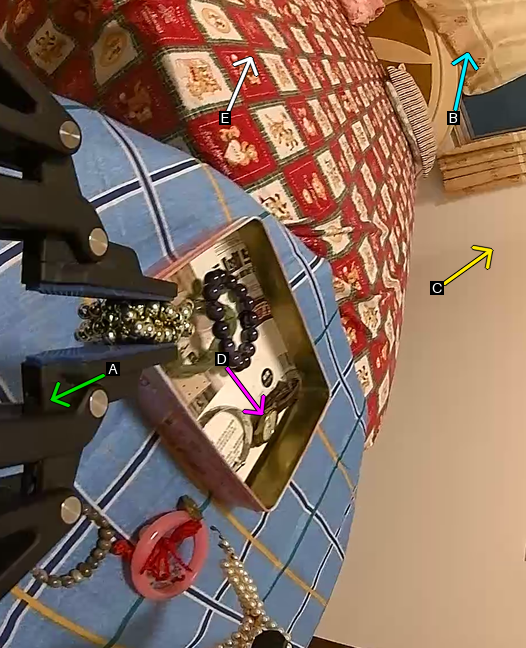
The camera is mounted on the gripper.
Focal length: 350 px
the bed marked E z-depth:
0.386 meters
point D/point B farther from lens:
point B
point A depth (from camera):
0.064 meters
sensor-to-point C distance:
2.033 meters
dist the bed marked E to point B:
1.909 meters
